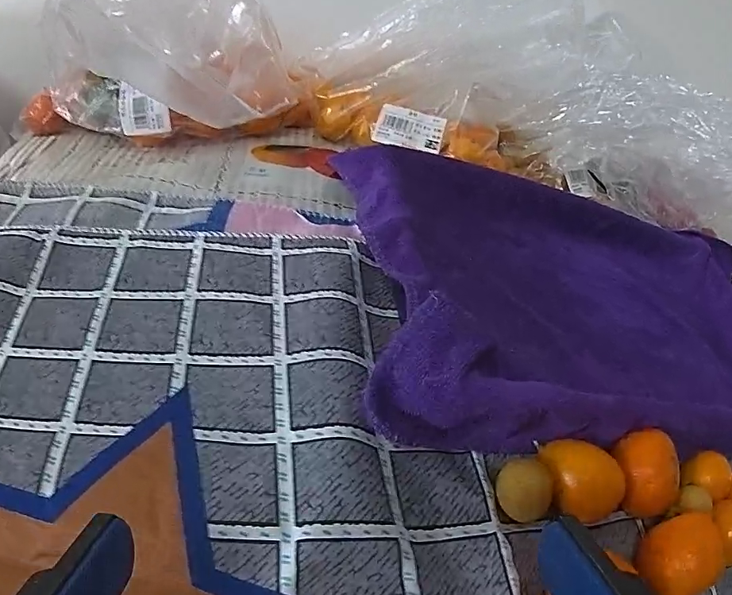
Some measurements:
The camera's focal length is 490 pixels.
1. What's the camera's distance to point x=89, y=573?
That's 7.4cm.
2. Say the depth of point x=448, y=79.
The camera is 38.3cm from point x=448, y=79.
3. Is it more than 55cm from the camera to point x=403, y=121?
no
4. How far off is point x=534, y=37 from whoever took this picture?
The camera is 38.0cm from point x=534, y=37.
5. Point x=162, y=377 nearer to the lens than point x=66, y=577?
no
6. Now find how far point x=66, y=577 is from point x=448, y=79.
approx 41.5cm
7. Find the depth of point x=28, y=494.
About 12.7cm.
